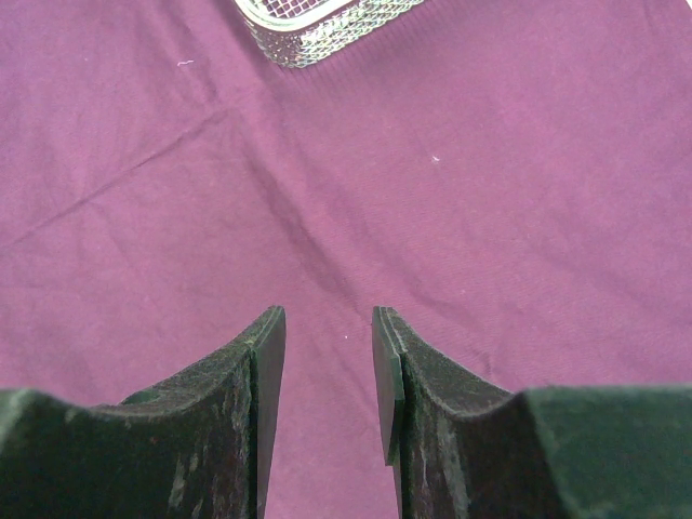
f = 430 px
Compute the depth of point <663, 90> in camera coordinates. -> Around 0.287 meters
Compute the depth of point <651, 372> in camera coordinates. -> Around 0.285 meters
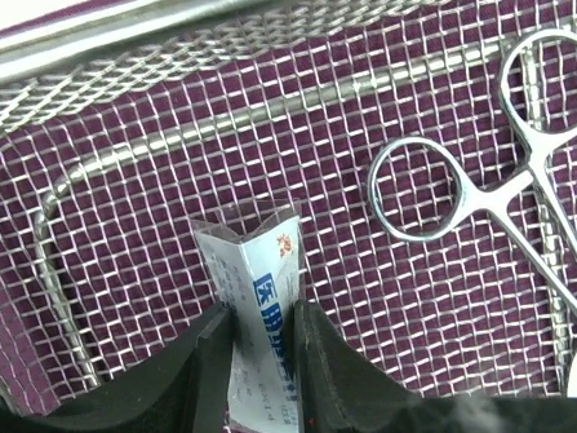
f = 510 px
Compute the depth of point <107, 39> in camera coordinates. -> Around 0.080 meters
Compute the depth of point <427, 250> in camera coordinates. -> Around 0.154 meters
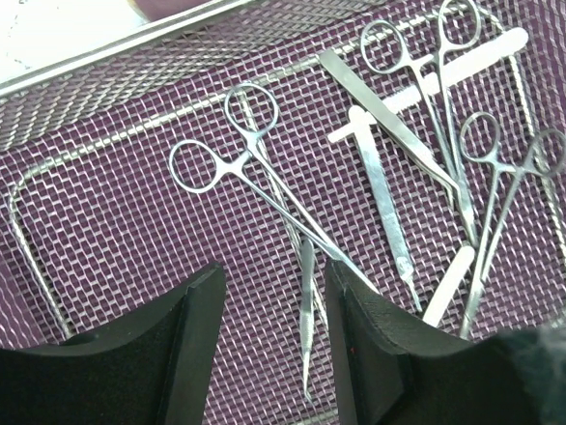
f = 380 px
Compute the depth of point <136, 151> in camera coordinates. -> Around 0.218 meters
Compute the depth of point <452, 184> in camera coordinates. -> Around 0.209 meters
